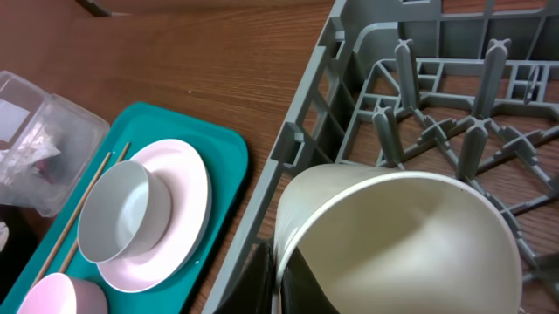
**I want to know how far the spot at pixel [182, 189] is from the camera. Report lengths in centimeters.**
34.7cm

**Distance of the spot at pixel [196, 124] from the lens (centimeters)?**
37.9cm

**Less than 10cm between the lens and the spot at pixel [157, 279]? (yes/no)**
No

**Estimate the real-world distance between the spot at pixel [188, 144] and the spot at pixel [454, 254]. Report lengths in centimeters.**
30.5cm

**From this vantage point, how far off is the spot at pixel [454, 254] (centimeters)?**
11.5cm

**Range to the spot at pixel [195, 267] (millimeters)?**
301mm

